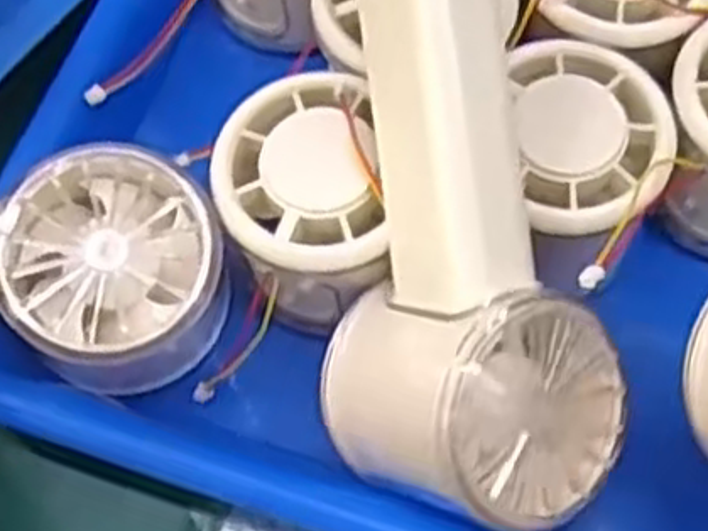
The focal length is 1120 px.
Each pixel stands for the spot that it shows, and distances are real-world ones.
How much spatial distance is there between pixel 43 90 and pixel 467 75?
14.8 cm

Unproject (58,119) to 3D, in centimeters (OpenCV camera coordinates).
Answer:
(-8.9, -4.4, 34.1)

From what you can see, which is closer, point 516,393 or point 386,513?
point 516,393

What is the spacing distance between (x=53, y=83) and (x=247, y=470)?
0.130 m

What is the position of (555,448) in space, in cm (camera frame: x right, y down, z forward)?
(4.8, 4.4, 27.0)

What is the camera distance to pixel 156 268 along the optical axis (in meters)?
0.301

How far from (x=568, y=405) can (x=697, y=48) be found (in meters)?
0.106

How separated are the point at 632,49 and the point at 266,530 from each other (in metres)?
0.167

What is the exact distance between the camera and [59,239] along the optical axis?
300mm

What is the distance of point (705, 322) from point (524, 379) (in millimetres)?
51

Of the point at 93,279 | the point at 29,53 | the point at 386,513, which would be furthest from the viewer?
the point at 29,53

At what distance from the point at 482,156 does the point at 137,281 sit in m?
0.097

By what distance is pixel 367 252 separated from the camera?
0.939 ft

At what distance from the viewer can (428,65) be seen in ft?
0.849

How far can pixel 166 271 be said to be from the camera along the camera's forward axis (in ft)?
0.993

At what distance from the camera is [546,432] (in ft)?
0.887

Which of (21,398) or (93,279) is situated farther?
(21,398)

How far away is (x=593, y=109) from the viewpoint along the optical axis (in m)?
0.292

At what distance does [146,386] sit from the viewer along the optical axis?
12.96 inches

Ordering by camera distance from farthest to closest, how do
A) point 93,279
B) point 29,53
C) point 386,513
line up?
point 29,53 > point 386,513 > point 93,279

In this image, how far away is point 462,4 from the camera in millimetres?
257

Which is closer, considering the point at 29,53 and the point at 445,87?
the point at 445,87

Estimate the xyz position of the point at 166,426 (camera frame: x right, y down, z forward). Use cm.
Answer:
(-5.4, 4.6, 32.8)
